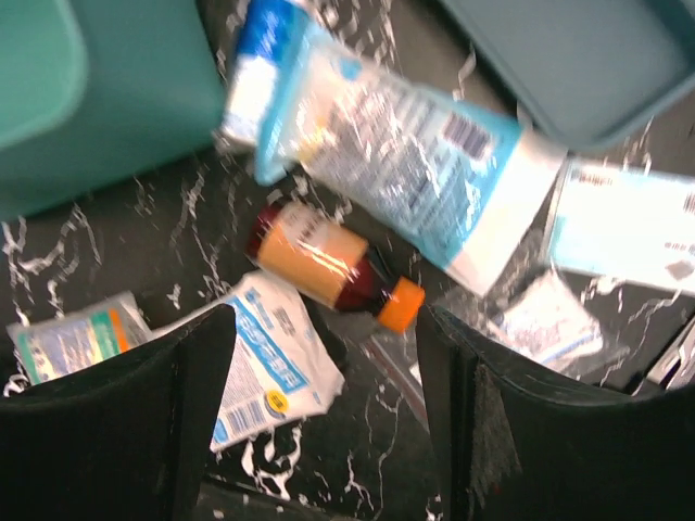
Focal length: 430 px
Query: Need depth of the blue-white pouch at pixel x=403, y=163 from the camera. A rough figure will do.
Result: ~226 millimetres
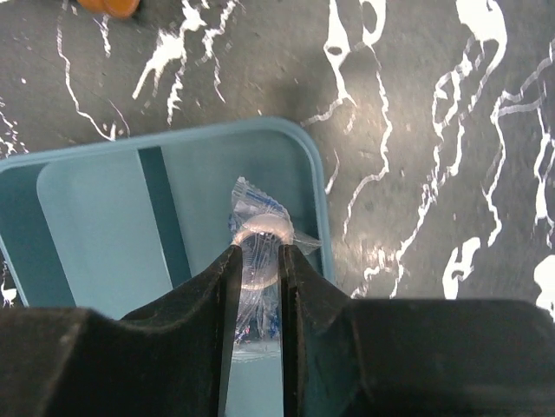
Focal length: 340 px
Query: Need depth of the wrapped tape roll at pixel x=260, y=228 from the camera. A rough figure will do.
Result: ~154 millimetres
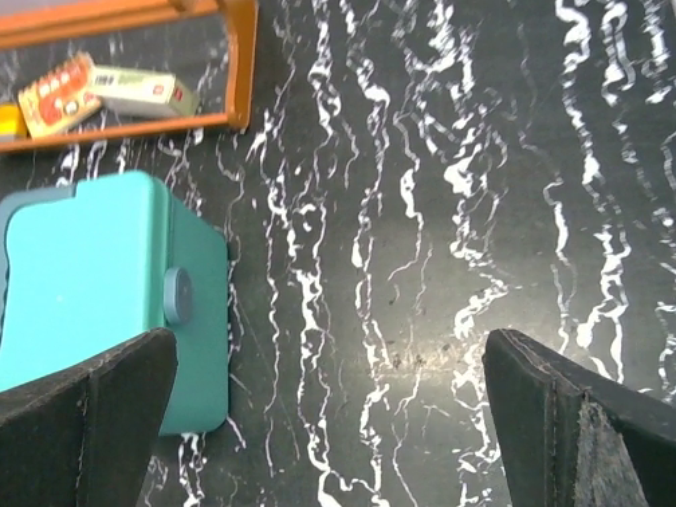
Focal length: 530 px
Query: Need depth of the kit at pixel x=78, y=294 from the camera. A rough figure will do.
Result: ~415 millimetres
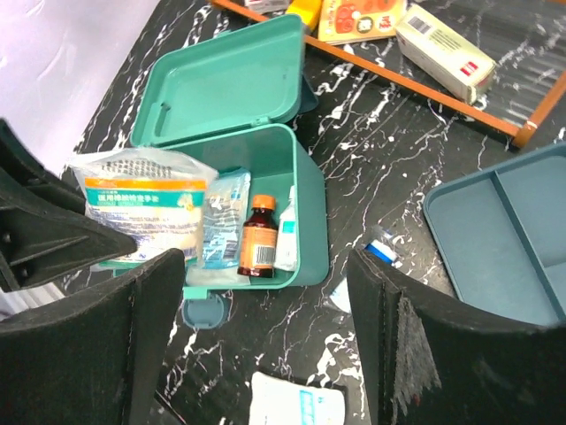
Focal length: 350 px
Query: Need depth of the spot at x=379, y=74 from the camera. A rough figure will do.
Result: ~410 millimetres
